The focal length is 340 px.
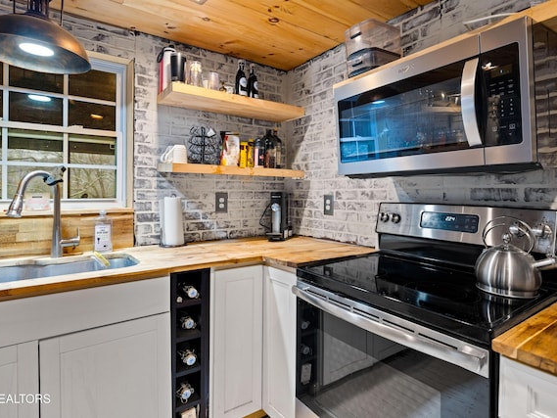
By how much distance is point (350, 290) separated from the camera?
4.19 ft

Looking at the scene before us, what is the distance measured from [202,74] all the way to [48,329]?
156cm

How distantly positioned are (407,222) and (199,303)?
1.12m

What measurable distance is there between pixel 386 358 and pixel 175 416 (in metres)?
1.06

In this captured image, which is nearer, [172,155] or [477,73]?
[477,73]

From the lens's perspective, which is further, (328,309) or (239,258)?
(239,258)

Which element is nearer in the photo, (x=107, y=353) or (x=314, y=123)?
(x=107, y=353)

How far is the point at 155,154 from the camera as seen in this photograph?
2078mm

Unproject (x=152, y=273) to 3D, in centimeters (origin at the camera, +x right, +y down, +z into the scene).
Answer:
(-55, 28, 146)

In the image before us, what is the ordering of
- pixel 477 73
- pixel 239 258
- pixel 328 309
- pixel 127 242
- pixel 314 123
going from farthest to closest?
pixel 314 123, pixel 127 242, pixel 239 258, pixel 328 309, pixel 477 73

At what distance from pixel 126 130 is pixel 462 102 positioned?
1.80 metres

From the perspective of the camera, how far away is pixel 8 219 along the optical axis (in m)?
1.64

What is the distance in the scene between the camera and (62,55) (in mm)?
1276

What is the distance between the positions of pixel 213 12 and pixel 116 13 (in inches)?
20.4

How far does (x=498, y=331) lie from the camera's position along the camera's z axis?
0.89m

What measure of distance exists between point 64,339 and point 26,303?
0.19 meters

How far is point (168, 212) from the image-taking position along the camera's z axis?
2.01 meters

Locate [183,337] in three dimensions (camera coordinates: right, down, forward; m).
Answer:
(-0.45, 0.60, 1.58)

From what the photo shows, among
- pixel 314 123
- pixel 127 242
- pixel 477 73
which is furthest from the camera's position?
pixel 314 123

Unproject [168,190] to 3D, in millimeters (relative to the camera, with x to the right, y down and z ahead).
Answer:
(-697, -118, 2135)

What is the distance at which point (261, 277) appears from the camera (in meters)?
1.77

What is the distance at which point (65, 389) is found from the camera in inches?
50.1

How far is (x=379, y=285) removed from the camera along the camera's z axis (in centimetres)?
129
